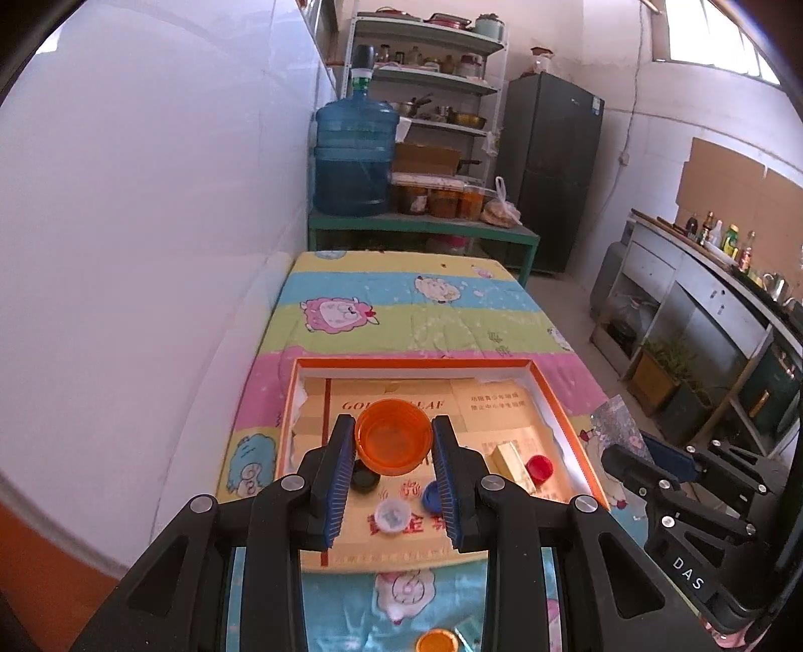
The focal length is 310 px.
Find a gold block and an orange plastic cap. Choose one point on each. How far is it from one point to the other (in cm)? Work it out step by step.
Gold block: pixel (515, 464), depth ~ 27.1 cm
Orange plastic cap: pixel (394, 442), depth ~ 12.0 cm
Offset across the image ~ 14.1 cm
Depth offset = 27.1 - 12.0 = 15.1 cm
Total distance = sqrt(offset across the image**2 + depth offset**2) = sqrt(14.1**2 + 15.1**2) = 20.7 cm
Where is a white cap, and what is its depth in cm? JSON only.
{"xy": [392, 517], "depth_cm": 23.1}
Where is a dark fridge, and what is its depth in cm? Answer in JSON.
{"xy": [552, 171], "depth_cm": 162.9}
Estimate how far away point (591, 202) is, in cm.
183.0
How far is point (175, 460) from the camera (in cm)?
17.9
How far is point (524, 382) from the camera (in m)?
0.387
